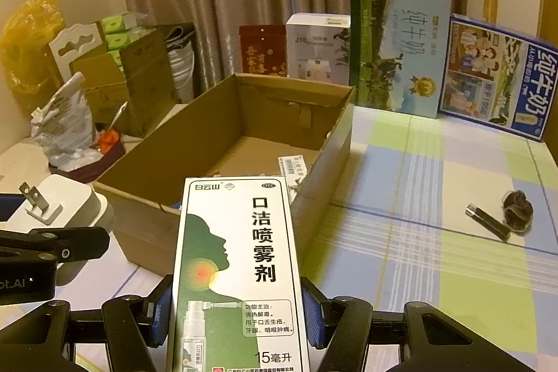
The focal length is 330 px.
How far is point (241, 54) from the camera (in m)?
0.702
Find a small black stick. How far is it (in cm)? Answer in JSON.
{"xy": [489, 223], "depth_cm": 38.3}
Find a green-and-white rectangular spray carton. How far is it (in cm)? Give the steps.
Location: (237, 273)
Edges: (173, 277), (299, 277)
Span in pixels = 299 - 173 = 126 px
Real span: about 4.9 cm
Depth = focal length * real span / span in pixels = 330 * 4.9 / 126 = 12.8 cm
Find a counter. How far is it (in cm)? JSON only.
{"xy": [437, 207], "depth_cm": 43.4}
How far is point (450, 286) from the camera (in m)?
0.335
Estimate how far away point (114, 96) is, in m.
1.191
